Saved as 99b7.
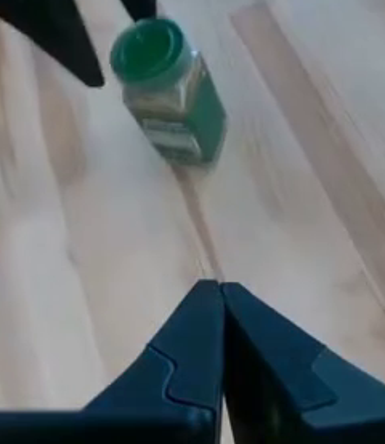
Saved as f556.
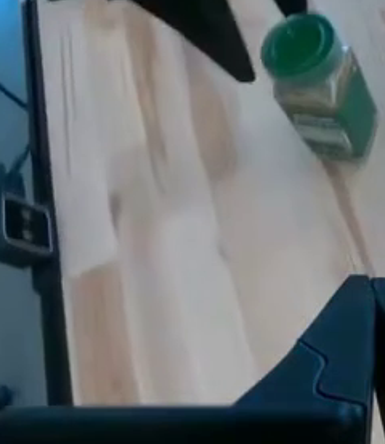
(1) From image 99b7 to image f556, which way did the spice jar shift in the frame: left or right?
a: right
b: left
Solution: a: right
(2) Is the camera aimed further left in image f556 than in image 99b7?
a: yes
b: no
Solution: a: yes
